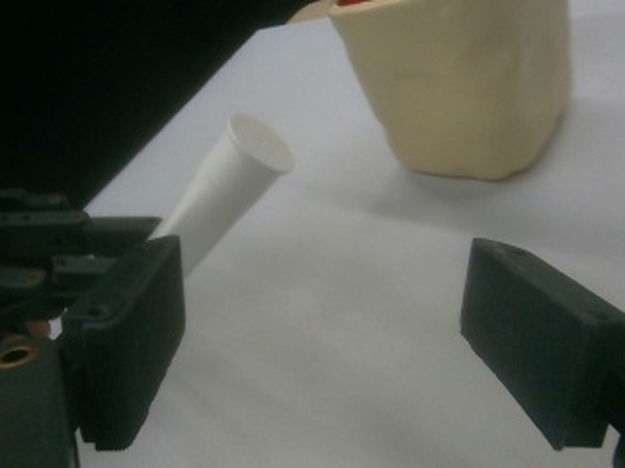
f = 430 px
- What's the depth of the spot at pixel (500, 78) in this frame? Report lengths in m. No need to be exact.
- Around 0.19m
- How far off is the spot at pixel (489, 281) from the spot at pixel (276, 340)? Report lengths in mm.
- Around 166mm
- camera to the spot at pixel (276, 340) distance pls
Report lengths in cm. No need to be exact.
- Around 24cm
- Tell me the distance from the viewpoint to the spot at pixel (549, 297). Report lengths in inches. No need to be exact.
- Around 3in
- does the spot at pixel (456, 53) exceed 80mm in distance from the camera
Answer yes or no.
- Yes
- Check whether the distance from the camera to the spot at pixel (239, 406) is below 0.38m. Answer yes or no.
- Yes
